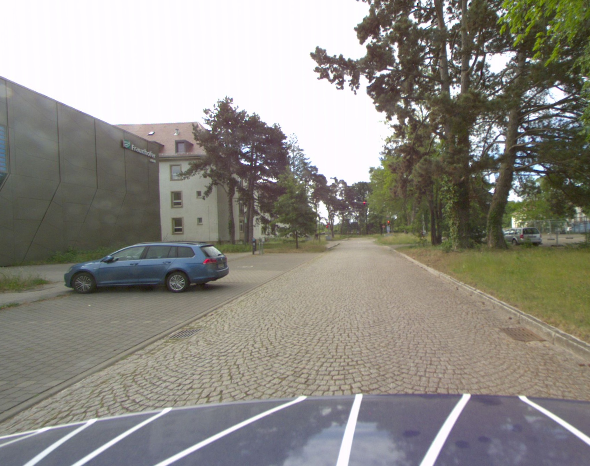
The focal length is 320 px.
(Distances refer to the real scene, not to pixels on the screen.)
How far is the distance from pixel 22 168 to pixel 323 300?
808 inches

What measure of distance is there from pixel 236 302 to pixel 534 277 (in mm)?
8124

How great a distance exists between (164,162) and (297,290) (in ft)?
134

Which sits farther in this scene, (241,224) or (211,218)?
(241,224)

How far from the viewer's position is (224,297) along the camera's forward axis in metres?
9.99

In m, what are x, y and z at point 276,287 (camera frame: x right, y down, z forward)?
(-0.48, 1.82, 10.89)

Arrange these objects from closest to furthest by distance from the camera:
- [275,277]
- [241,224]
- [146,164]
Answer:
[275,277], [146,164], [241,224]

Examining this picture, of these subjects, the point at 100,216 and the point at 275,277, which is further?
the point at 100,216

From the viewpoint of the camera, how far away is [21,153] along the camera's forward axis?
2087 centimetres

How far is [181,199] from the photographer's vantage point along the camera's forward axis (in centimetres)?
4837

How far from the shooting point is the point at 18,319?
842cm

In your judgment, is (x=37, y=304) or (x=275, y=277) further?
(x=275, y=277)

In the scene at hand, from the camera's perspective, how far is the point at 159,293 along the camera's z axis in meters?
11.1

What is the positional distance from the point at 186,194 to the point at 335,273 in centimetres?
3570

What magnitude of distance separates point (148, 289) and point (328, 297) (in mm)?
5395

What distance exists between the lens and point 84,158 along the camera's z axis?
24.8m

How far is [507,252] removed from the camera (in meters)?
14.0

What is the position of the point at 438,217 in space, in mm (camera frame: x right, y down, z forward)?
(11849, -1225, 24265)

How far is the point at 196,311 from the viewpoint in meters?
8.30

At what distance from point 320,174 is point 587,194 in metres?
64.0

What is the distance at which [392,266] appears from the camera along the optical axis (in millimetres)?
14367

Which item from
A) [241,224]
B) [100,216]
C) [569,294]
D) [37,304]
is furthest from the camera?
[241,224]

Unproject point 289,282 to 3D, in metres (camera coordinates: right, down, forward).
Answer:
(-0.06, 1.80, 11.97)
